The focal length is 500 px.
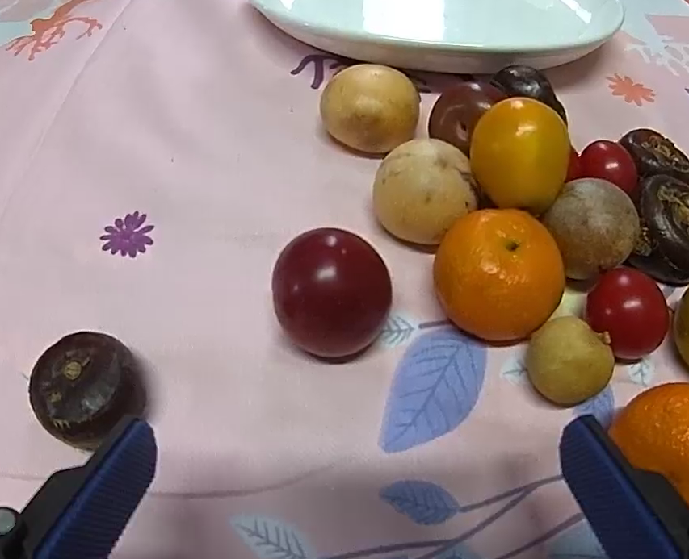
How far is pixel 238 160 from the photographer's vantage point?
22.4 centimetres

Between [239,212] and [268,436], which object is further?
[239,212]

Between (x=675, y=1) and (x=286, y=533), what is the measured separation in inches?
20.00

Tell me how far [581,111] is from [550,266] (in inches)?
5.57

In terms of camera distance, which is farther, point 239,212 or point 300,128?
point 300,128

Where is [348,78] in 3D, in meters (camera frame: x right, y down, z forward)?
(0.002, -0.090, 0.210)

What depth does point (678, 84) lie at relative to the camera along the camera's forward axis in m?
0.260

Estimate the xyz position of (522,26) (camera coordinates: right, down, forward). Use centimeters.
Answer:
(11.7, -16.9, 28.4)

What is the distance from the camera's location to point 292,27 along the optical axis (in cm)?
24.0

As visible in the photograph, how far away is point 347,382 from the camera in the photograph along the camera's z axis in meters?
0.161

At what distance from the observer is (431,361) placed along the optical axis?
164 millimetres

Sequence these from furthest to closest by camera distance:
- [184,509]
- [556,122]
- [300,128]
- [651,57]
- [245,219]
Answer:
1. [651,57]
2. [300,128]
3. [245,219]
4. [556,122]
5. [184,509]

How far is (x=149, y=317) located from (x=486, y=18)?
0.907 ft

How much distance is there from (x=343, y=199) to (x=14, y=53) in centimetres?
32.7

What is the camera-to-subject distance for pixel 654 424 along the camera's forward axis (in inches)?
4.37

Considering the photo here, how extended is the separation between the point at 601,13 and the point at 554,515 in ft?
1.028

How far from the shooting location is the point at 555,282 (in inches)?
5.94

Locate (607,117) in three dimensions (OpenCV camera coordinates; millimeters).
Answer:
(146, -91, 239)

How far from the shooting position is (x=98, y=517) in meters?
0.079

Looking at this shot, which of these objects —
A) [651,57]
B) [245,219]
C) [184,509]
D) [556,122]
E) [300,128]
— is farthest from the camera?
[651,57]

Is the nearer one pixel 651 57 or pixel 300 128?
pixel 300 128

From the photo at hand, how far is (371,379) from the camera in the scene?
0.528 feet

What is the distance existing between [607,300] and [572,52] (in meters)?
0.150
